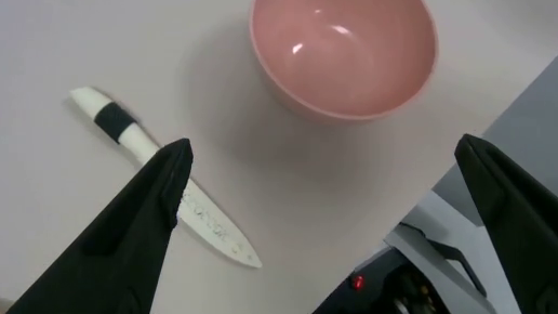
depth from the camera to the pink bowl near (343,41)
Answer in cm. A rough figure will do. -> 35 cm
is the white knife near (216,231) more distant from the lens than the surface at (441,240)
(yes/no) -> No
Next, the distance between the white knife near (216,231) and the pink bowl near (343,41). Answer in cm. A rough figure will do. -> 21 cm
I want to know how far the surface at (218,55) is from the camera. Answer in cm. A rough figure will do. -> 34 cm
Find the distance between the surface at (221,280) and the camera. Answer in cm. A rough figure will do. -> 28 cm
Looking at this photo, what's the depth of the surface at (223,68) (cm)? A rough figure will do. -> 34 cm
